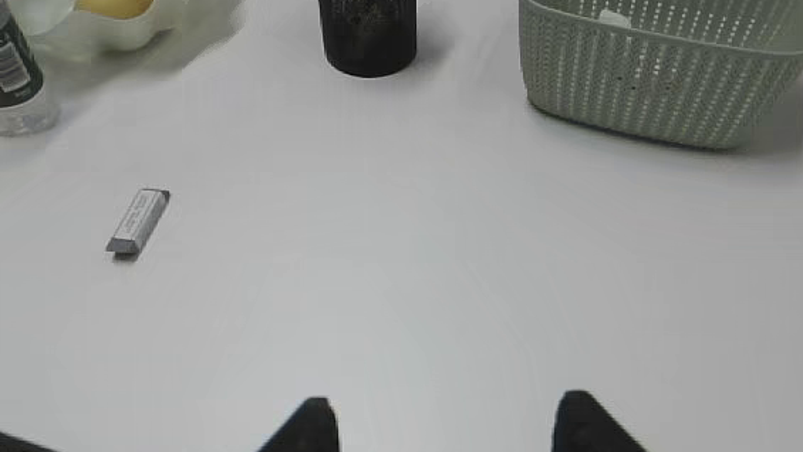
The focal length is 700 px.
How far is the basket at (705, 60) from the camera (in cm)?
45.7
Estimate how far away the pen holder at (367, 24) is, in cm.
54.0
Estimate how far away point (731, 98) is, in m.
0.461
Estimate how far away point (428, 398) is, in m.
0.375
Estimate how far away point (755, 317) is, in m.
0.412
